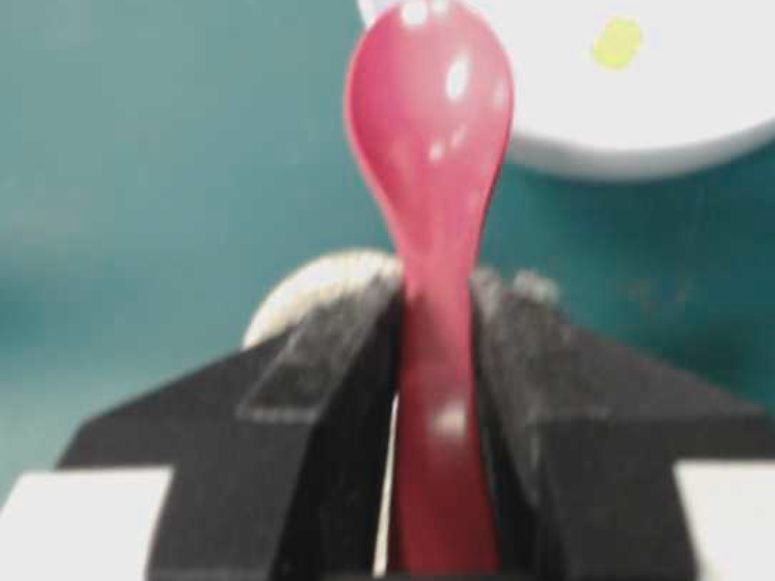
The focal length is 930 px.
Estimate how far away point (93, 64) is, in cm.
36.2
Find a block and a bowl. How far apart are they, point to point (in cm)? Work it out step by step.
Block: at (617, 43), depth ≈ 30.4 cm
Bowl: at (685, 0), depth ≈ 31.8 cm
Gap in the image plane ≈ 3.2 cm
Depth gap = 31.8 - 30.4 = 1.4 cm
Total distance = sqrt(gap in the image plane^2 + depth gap^2) = sqrt(3.2^2 + 1.4^2) = 3.5 cm
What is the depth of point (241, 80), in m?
0.346
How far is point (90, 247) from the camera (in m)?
0.317
